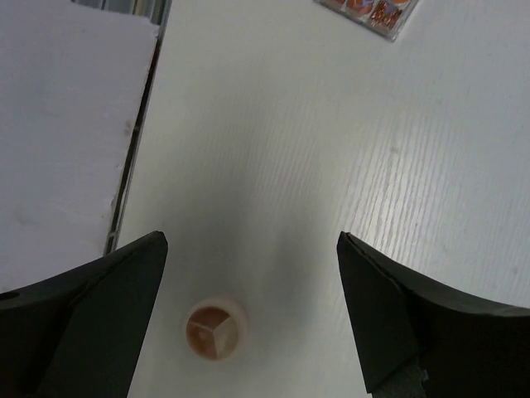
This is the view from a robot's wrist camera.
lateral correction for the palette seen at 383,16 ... right 10 cm
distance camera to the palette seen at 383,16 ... 24 cm
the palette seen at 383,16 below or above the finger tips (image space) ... above
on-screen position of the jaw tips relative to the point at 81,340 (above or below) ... above
